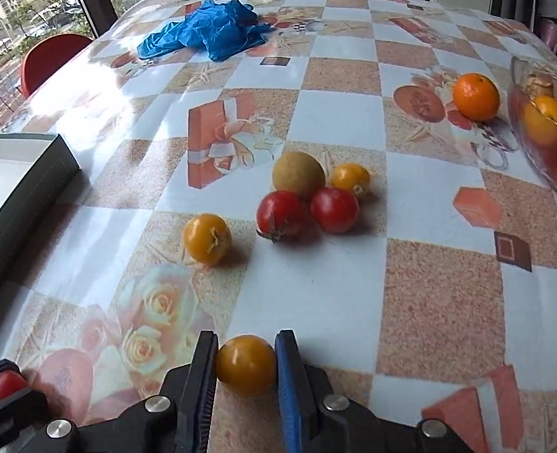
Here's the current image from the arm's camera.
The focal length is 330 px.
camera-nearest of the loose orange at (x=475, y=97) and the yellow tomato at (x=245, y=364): The yellow tomato.
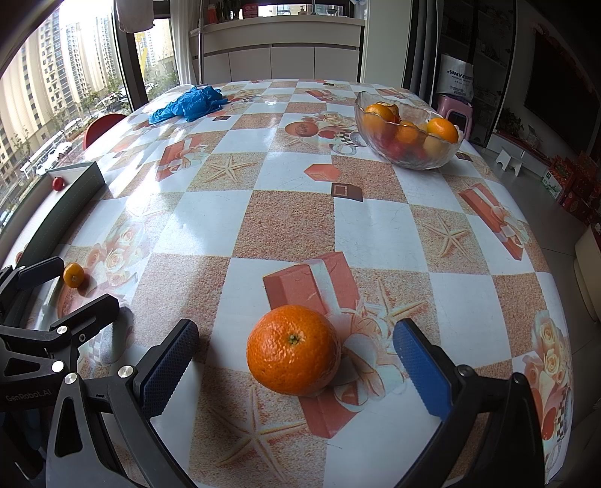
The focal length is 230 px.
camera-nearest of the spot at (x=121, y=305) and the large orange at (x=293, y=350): The large orange at (x=293, y=350).
